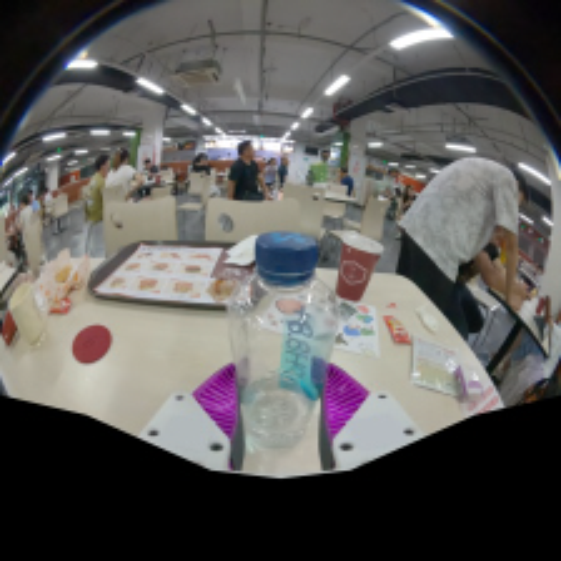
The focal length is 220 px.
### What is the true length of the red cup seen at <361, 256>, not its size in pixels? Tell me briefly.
close to 13.6 cm

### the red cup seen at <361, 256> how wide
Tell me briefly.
6.6 cm, roughly.

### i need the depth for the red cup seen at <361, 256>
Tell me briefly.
The depth is 39.3 cm.

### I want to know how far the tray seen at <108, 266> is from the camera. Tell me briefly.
It's 41.8 cm away.

